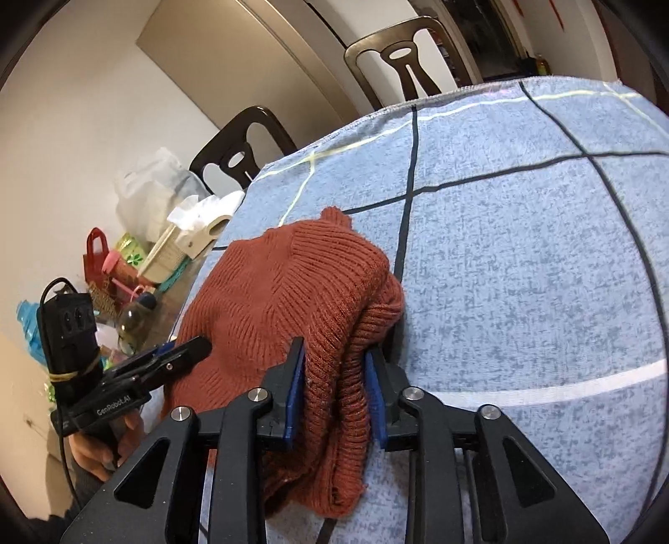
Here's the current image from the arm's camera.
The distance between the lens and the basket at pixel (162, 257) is 514 mm.
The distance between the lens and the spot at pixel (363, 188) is 245 mm.
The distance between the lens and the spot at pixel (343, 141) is 339 mm.
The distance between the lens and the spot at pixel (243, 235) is 358 mm.
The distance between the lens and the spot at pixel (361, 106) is 827 mm.
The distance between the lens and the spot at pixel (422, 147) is 230 mm.
